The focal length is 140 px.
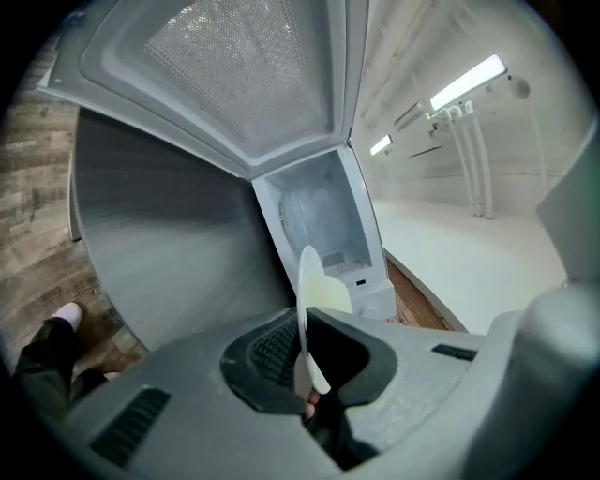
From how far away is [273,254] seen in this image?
0.34 metres

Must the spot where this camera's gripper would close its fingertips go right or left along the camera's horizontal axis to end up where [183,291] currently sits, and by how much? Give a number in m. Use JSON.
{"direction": "left", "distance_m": 0.126}

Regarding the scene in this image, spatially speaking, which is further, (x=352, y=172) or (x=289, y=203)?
(x=289, y=203)

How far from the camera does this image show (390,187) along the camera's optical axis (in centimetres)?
363.0

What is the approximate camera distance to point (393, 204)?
2898 millimetres

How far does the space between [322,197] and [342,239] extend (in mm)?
191

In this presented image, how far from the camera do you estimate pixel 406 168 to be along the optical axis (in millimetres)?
2588

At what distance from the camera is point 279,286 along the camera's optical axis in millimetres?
326

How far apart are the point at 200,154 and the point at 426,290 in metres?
1.23

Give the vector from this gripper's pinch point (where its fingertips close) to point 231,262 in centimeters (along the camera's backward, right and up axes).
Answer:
(-8.9, -11.3, 1.7)

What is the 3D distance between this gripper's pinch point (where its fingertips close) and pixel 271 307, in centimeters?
18.4

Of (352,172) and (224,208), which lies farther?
(352,172)

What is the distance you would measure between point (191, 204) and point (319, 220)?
0.48 meters

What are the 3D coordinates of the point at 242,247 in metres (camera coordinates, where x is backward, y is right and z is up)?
(-0.237, -0.102, -0.016)

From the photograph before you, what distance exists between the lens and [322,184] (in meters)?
0.54

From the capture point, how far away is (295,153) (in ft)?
0.84

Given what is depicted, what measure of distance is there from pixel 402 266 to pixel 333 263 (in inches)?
39.83

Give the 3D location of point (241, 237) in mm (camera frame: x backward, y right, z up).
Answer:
(-243, -106, 0)

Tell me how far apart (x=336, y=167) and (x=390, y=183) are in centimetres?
429.9

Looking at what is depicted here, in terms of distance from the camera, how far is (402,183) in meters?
2.95

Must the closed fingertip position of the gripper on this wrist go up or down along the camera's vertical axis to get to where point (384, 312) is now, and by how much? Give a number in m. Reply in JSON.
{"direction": "down", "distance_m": 0.130}

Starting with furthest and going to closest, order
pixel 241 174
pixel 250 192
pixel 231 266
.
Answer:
pixel 250 192 → pixel 241 174 → pixel 231 266

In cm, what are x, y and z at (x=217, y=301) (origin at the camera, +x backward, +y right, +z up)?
(-15.1, -10.2, -7.8)

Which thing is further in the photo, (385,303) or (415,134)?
(415,134)

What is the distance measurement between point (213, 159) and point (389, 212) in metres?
3.00

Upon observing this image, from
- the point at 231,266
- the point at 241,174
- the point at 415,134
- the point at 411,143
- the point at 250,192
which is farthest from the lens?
the point at 411,143

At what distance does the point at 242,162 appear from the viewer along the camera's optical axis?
0.758ft
